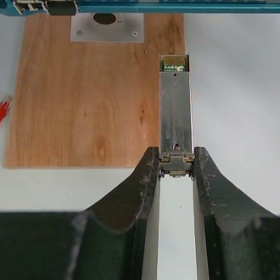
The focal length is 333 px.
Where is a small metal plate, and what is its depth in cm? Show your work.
Location: (106, 26)
Endpoints: (70, 27), (143, 27)
Apparent size = 143 - 70 = 73 px
Actual size: about 9.8 cm
Distance = focal length * actual size / apparent size = 333 * 9.8 / 73 = 44.7 cm
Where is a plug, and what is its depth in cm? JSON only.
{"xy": [176, 108], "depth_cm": 14.4}
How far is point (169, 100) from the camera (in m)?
0.145
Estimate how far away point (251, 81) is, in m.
0.472
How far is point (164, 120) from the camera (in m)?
0.142
